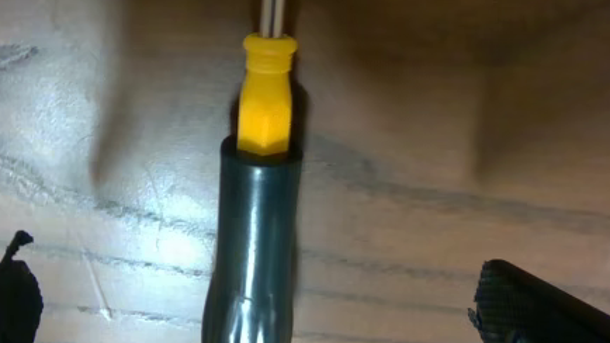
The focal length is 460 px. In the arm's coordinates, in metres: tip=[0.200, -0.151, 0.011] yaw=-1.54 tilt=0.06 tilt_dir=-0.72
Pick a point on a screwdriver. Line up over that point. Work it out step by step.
Screwdriver: at (246, 324)
Spot straight below the gripper: (250, 264)
Error right in the picture ≈ -0.001 m
Error up in the picture ≈ -0.018 m
Picture right, in the arm's axes = (cos(yaw), sin(yaw)) = (cos(-1.54), sin(-1.54)) = (0.031, -1.000)
Picture up, in the arm's axes = (-sin(yaw), cos(yaw)) = (1.000, 0.031)
Move = error right · picture right + error up · picture up = -0.001 · (0.031, -1.000) + (-0.018) · (1.000, 0.031) = (-0.018, 0.000) m
Target = tip + move = (0.200, -0.151) + (-0.018, 0.000) = (0.182, -0.151) m
Distance to move = √((-0.018)² + 0.000²) = 0.018 m
Lined up to begin with (within 0.02 m)? 0.018 < 0.02, so yes
